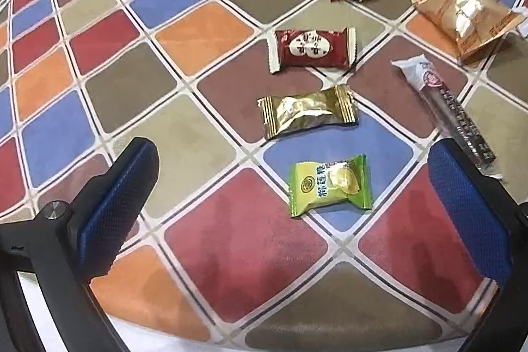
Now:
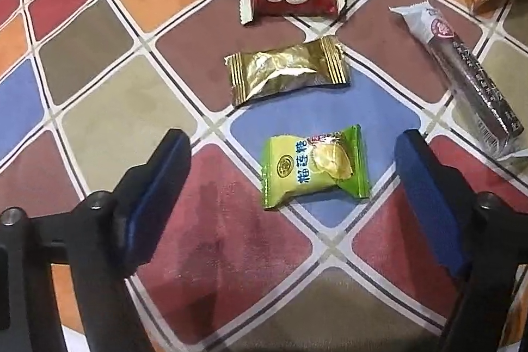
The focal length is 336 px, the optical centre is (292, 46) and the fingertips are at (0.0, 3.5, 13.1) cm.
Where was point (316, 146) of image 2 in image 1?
[332, 169]
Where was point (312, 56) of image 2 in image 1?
[329, 100]
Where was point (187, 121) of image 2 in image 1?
[227, 150]
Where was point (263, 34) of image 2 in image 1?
[288, 81]
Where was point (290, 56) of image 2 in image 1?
[311, 100]
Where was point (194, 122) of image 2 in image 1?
[233, 151]
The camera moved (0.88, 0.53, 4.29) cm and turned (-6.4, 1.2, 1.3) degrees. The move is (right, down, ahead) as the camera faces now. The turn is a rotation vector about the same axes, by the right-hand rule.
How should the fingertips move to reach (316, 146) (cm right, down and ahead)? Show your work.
In image 1: (332, 169)
Lens distortion: too large to triangulate
Depth ≈ 12.6 cm
Right of the camera ≈ 1.0 cm
Down from the camera ≈ 3.9 cm
Offset = (right, down, depth) − fingertips = (1.0, 3.9, 12.6) − (0.0, 3.5, 13.1) = (1.0, 0.4, -0.5) cm
Between the fingers? yes
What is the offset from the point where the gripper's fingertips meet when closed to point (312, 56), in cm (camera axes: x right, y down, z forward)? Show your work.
In image 1: (329, 100)
Lens distortion: small
Corrected for the turn = (329, 100) rotated by (6.4, -1.2, -1.3) degrees = (322, 61)
Disparity in x = 322 − 312 = 10 px
Pixels from centre = 322 − 292 = 30 px
Depth = (focal length × move right − pixels from centre × move ahead) ÷ disparity = (336 × 0.88 − 30 × 4.29) ÷ 10 = (295.68 − 128.7) ÷ 10 = 166.98 ÷ 10 = 16.7 cm
Right of the camera = (x − centre x) × depth ÷ focal length = (312 − 292) × 16.7 ÷ 336 = 1.0 cm
Down from the camera = (y − centre y) × depth ÷ focal length = (56 − 46) × 16.7 ÷ 336 = 0.5 cm
Offset = (right, down, depth) − fingertips = (1.0, 0.5, 16.7) − (0.0, 3.5, 13.1) = (1.0, -3.0, 3.6) cm
Between the fingers? no
